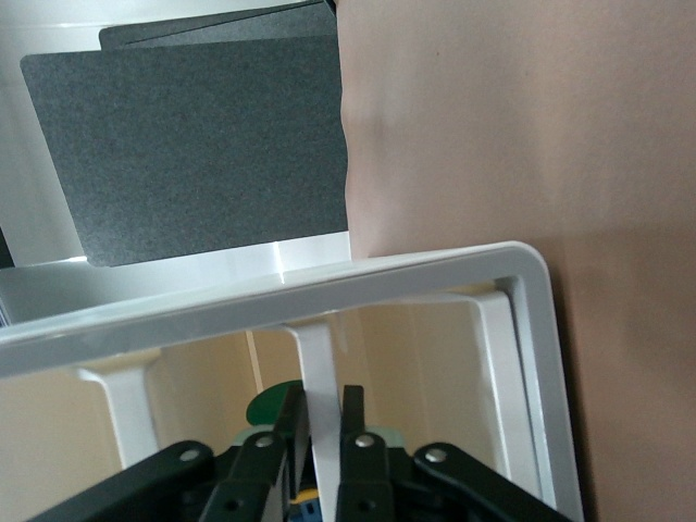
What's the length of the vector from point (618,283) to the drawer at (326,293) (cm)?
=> roughly 9.3 centimetres
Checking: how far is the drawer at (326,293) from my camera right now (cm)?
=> It's roughly 13.8 centimetres from the lens.
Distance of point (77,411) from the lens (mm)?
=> Its depth is about 207 millimetres.
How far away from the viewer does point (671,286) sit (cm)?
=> It's 11.5 centimetres away.
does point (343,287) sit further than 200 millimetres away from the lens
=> No.
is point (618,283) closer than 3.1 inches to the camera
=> No.
